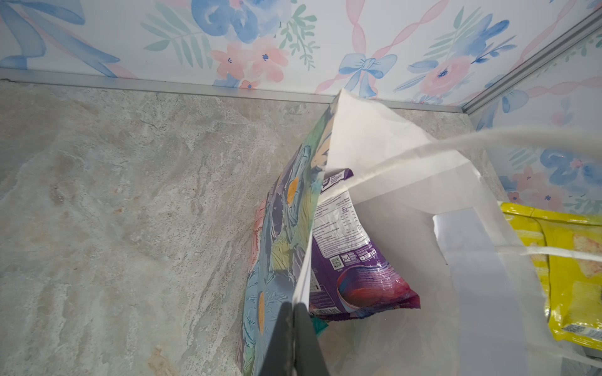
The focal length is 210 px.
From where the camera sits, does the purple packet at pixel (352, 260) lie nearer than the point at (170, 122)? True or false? True
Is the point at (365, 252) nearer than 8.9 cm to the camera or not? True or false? False
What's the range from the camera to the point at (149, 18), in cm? Depth: 30.8 cm.
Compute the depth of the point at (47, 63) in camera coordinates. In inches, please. Maybe 12.9 in.
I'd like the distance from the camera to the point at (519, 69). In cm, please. The depth is 62.1 cm.
